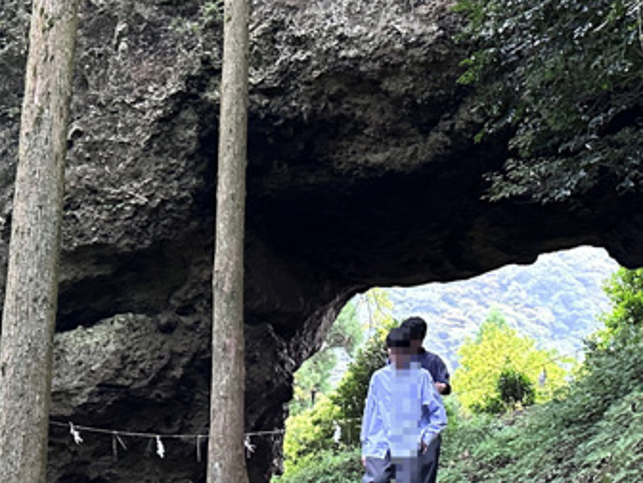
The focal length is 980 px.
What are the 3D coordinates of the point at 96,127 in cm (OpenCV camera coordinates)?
(-274, -142, 1228)

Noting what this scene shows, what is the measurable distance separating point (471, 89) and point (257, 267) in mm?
4394

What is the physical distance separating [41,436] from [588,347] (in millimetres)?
9140

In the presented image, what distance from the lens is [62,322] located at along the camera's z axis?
1289 cm

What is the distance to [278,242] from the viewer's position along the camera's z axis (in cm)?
1467

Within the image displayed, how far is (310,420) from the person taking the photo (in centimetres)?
2353

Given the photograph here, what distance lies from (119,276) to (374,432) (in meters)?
6.49

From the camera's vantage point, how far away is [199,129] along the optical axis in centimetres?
1230

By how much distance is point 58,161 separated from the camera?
23.6ft

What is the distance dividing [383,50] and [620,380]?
15.4 ft

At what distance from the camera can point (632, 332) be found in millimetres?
12637

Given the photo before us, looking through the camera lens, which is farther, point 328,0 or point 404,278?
point 404,278

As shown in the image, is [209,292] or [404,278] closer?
[209,292]

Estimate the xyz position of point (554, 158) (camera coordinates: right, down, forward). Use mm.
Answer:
(2467, -883, 10105)

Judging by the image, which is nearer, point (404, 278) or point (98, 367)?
point (98, 367)

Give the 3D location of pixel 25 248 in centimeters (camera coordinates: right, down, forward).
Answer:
(-205, 4, 703)

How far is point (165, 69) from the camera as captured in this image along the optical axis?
1223 centimetres

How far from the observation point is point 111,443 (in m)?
12.8

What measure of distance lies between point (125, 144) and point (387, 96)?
3.29 meters

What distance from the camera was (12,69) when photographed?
12.7 metres

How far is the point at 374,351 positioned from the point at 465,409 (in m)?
6.39
